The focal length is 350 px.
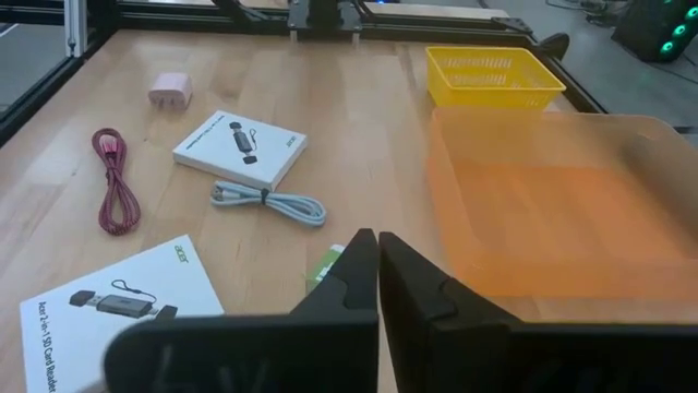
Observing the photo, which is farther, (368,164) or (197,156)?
(368,164)

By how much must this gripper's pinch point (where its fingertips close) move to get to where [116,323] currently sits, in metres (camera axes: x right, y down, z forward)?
(-0.168, 0.068, 0.129)

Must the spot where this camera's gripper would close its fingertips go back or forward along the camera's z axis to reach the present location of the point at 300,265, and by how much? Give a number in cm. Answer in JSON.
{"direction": "forward", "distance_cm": 18.9}

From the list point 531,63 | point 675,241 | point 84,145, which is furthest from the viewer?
point 531,63

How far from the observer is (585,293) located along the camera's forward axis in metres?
0.288

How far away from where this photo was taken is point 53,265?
28.1 centimetres

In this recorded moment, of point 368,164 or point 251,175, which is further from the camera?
point 368,164

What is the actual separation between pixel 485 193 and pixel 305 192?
0.615 ft

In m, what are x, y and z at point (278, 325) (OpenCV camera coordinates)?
(-0.007, 0.013, 0.036)

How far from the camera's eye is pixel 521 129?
1.255 ft

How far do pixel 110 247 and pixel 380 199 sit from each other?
0.243 meters

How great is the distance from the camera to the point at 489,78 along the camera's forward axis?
521 millimetres

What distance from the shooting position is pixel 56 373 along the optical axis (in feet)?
0.705

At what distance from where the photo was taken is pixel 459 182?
382mm

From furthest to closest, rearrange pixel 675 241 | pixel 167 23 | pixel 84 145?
pixel 167 23 > pixel 84 145 > pixel 675 241

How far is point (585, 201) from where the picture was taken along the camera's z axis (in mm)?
376

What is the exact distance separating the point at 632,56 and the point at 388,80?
343.1cm

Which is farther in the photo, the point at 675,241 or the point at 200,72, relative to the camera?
the point at 200,72

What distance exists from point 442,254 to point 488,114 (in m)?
0.160

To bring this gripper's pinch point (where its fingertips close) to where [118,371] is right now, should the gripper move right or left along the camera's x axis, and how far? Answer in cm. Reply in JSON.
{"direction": "left", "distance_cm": 3.5}

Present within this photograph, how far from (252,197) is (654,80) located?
337.7 centimetres

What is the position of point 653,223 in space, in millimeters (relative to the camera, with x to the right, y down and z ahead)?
(312, 28, 361)

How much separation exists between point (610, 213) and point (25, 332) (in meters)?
0.505

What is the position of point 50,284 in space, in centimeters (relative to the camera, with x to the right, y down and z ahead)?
(-22.9, 6.8, 27.0)

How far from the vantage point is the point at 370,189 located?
1.207 ft

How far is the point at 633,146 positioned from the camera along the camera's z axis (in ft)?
1.302

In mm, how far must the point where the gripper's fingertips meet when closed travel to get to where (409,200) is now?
257
